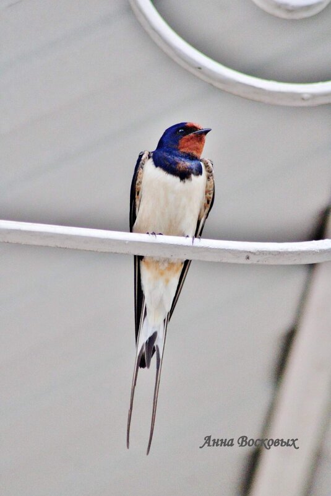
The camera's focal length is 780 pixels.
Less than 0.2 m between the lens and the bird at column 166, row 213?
no
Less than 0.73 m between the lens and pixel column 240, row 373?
yes
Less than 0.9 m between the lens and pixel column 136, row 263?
yes
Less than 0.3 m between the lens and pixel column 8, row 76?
no
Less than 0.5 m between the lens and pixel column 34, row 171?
yes
